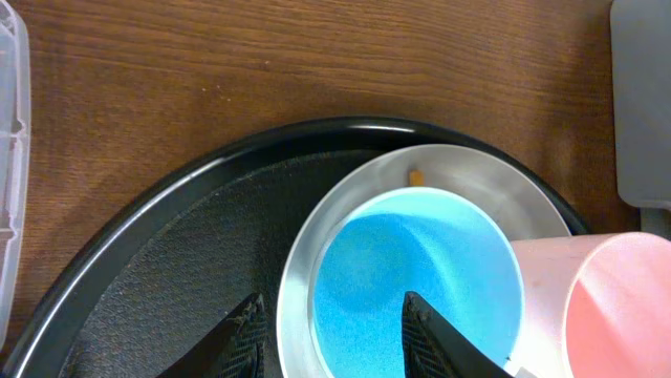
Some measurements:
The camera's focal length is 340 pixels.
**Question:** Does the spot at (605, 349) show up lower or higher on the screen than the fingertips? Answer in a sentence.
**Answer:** The spot at (605, 349) is lower in the photo.

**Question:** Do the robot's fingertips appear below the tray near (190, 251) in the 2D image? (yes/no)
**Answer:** Yes.

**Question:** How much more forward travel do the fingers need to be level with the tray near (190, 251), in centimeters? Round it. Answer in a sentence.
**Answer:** The tray near (190, 251) lies ahead of the gripper tips, along the gripper axis, by 8 centimeters.

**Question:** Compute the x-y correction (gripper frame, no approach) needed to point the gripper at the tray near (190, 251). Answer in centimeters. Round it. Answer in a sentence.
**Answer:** The alignment correction needed for the tray near (190, 251) in gripper coordinates is 8 centimeters left and 4 centimeters down.

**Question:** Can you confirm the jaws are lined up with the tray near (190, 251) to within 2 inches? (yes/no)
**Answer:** no

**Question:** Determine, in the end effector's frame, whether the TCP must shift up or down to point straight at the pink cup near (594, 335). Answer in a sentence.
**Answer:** For pointing at the pink cup near (594, 335), the required vertical shift in the gripper's own frame is down.

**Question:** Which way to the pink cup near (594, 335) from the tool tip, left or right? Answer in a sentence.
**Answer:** Relative to the gripper, the pink cup near (594, 335) is on the right.

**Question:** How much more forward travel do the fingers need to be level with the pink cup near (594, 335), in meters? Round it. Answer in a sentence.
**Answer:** The remaining forward travel before the fingers are even with the pink cup near (594, 335) is 0.05 meters.

